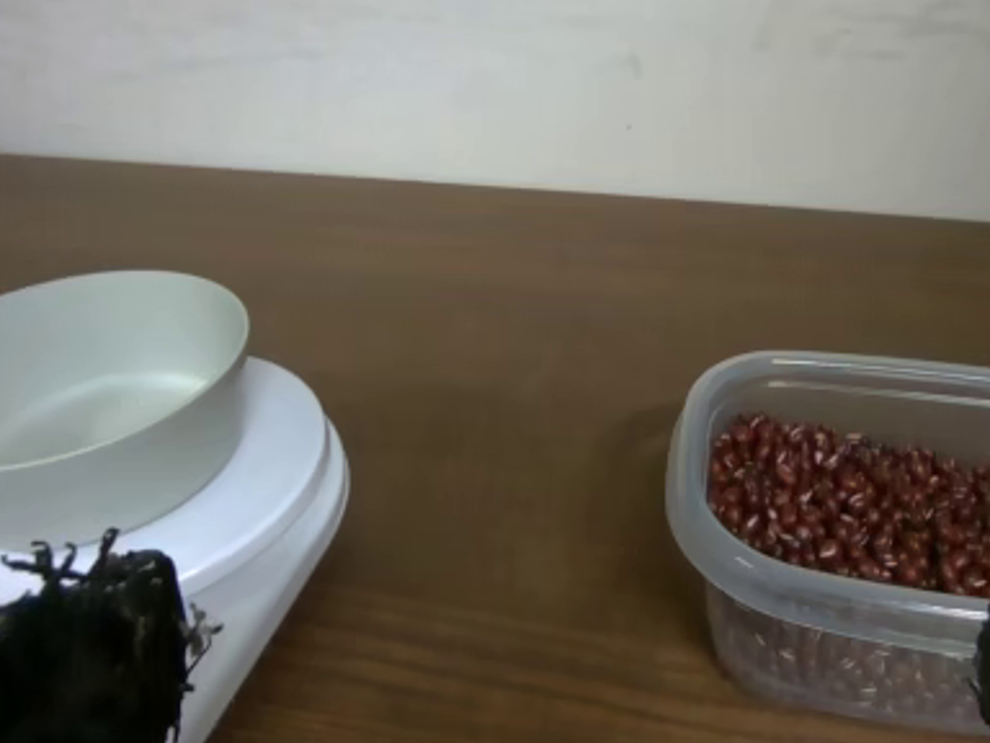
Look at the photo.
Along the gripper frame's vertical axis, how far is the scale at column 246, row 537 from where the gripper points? down by 0.118 m
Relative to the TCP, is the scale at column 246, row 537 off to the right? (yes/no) no
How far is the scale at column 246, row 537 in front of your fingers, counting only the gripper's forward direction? about 0.147 m
